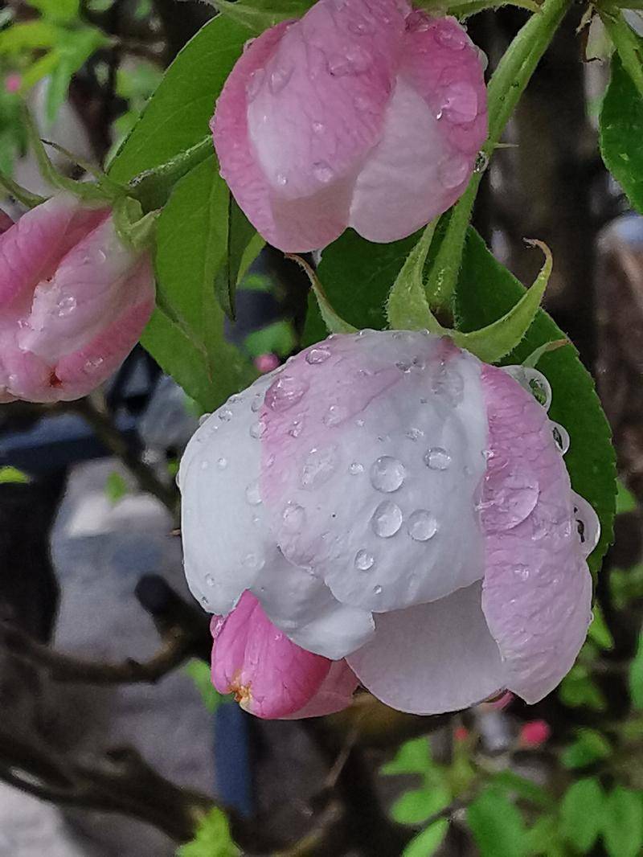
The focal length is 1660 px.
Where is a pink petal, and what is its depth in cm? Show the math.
Position in the image: (530, 543)
Edge pixels: (513, 379), (543, 695)
Size in pixels = sqrt((543 - 513)^2 + (695 - 379)^2) = 317 px
Physical size ≈ 2.1 cm
Distance from the camera = focal length * physical size / size in pixels = 1660 * 2.1 / 317 = 11.0 cm
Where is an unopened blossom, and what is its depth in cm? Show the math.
Position in the image: (388, 531)
Edge pixels: (182, 503), (587, 555)
Size in pixels = sqrt((587 - 182)^2 + (555 - 503)^2) = 408 px
Physical size ≈ 2.7 cm
Distance from the camera = focal length * physical size / size in pixels = 1660 * 2.7 / 408 = 11.0 cm
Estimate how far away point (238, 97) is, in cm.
11.1
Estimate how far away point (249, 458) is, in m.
0.112
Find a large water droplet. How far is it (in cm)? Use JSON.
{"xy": [587, 523], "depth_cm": 11.7}
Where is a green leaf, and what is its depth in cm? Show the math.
Position in the image: (561, 373)
Edge pixels: (468, 234), (612, 535)
Size in pixels = sqrt((612 - 468)^2 + (535 - 234)^2) = 334 px
Physical size ≈ 2.7 cm
Distance from the camera = focal length * physical size / size in pixels = 1660 * 2.7 / 334 = 13.4 cm
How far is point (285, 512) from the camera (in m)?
0.109
